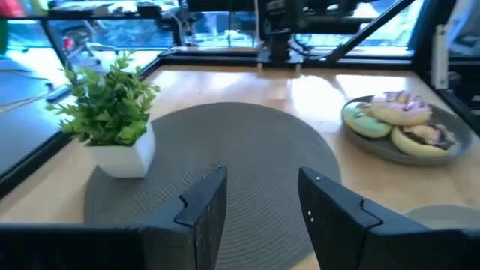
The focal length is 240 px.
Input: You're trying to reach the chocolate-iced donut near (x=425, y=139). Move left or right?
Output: right
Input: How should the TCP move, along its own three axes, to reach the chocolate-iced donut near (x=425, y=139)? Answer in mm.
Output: right by 263 mm, down by 70 mm, forward by 241 mm
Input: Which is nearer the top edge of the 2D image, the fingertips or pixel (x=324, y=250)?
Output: the fingertips
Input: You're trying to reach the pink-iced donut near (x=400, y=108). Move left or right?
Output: right
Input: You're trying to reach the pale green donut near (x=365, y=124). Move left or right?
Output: right
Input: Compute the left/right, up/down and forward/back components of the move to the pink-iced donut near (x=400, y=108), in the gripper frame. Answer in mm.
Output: right by 236 mm, down by 29 mm, forward by 273 mm
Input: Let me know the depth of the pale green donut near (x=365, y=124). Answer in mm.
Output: about 394 mm
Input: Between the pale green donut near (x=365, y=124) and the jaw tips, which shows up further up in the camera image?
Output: the pale green donut near (x=365, y=124)
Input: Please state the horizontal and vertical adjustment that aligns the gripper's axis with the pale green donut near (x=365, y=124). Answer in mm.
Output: right by 190 mm, down by 59 mm
